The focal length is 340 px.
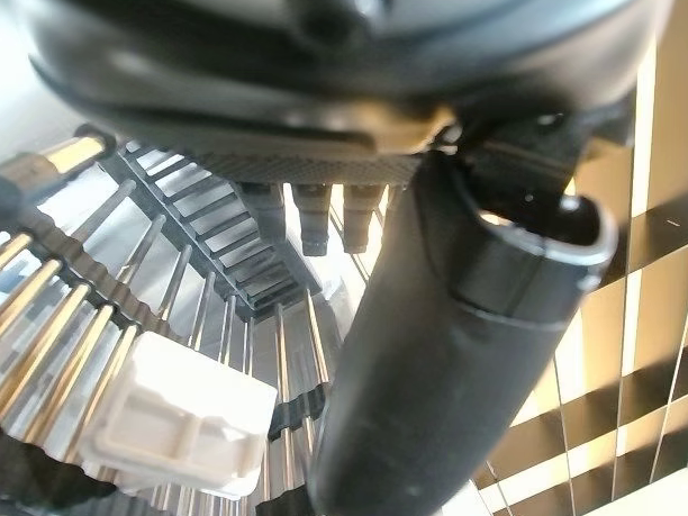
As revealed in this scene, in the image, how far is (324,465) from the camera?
0.311 ft

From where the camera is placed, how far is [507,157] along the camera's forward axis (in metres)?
0.05

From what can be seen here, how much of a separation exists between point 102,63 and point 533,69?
0.06 meters

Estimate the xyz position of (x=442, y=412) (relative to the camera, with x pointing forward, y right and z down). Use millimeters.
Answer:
(68, 20, 32)

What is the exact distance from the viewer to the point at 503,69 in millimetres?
48

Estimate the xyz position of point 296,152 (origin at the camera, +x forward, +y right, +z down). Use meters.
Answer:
(0.065, -0.009, -0.019)

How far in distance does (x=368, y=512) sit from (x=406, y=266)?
7.4 centimetres

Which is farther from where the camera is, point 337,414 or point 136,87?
point 337,414

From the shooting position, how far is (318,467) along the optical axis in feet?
0.33

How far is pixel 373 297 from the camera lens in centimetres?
7.1

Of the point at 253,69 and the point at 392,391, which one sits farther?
the point at 392,391

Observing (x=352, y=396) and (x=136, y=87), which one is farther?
(x=352, y=396)

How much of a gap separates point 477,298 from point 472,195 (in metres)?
0.02

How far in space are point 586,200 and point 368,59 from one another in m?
0.04

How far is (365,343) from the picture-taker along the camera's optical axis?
2.97 inches

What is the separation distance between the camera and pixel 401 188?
7.7cm

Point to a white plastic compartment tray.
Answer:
(182, 428)

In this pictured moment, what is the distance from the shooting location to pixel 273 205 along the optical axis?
0.12 m
